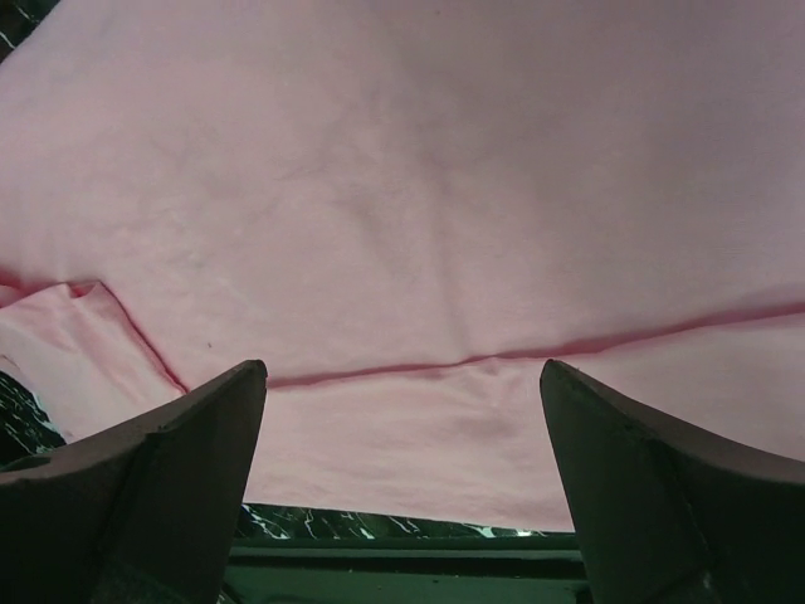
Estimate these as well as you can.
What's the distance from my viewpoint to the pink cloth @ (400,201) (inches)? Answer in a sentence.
Looking through the camera, the pink cloth @ (400,201) is about 8.3 inches away.
